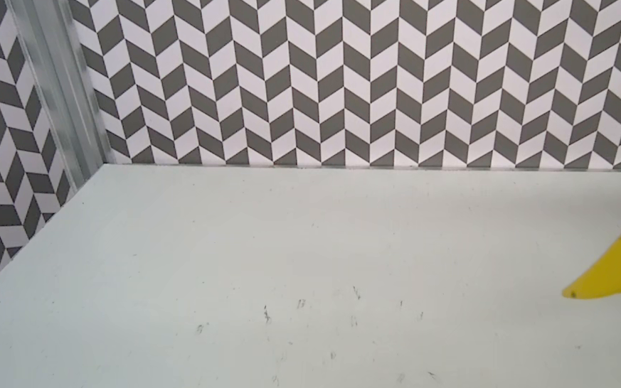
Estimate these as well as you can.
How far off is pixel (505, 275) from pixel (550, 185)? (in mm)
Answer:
That's roughly 145 millimetres.
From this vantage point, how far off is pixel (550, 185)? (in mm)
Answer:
Roughly 436 millimetres from the viewpoint.
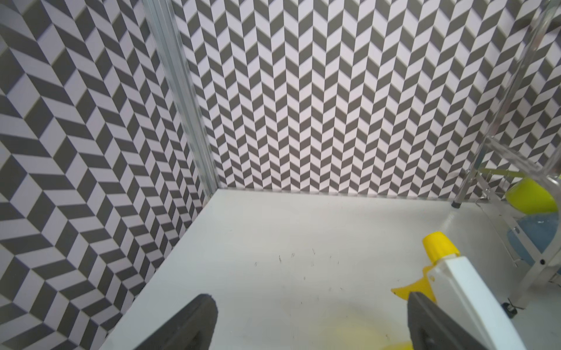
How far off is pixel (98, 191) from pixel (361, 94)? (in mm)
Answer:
That's roughly 457 millimetres.
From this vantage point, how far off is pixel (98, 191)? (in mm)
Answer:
Roughly 267 millimetres from the viewpoint.
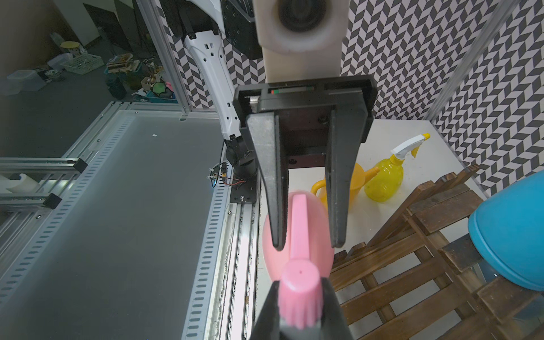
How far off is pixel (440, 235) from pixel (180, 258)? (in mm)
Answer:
That's roughly 470 millimetres.
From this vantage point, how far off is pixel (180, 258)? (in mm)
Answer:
Roughly 425 millimetres from the viewpoint.
